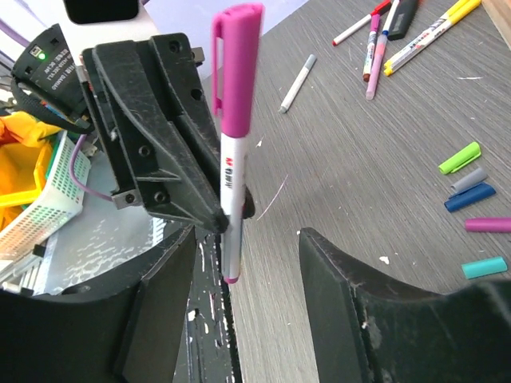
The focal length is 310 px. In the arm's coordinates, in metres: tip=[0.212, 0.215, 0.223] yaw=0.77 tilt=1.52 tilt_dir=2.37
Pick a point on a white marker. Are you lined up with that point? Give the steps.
White marker: at (295, 88)
Going straight down, the gripper lands at: (246, 232)
Gap right in the picture ≈ -0.026 m (measured in the arm's xy plane; from this camera angle, the point appears right of the landing spot)
Gap up in the picture ≈ 0.386 m
Picture right, in the arm's axes = (cos(yaw), sin(yaw)) = (cos(0.77), sin(0.77)) = (0.718, 0.696)
Picture up, in the arm's axes = (-sin(yaw), cos(yaw)) = (-0.696, 0.718)
Move = gap right × picture right + gap up × picture up = -0.026 × (0.718, 0.696) + 0.386 × (-0.696, 0.718) = (-0.287, 0.259) m
Goal = tip + move = (0.212, 0.215) + (-0.287, 0.259) = (-0.075, 0.474) m
Length of the move = √((-0.287)² + 0.259²) = 0.387 m
Lined up (within 0.02 m)? 0.387 ≥ 0.02, so no
